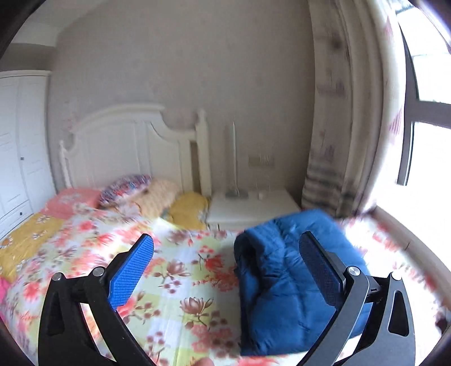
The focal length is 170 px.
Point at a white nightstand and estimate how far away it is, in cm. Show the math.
Position in the image: (227, 214)
Opposite edges: (208, 212), (298, 208)
Span in pixels = sqrt((298 - 208)^2 + (212 - 208)^2) = 90 px
Real span: about 50.9 cm
Depth = focal length * real span / span in pixels = 170 * 50.9 / 90 = 96.1 cm
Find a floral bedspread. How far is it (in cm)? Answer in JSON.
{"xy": [180, 312], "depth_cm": 25.6}
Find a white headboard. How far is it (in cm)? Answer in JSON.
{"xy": [121, 140], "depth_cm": 109.4}
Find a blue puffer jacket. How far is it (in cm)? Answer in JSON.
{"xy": [285, 313], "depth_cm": 16.4}
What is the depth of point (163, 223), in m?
0.528
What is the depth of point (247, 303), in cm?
21.0
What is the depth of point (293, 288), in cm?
19.7
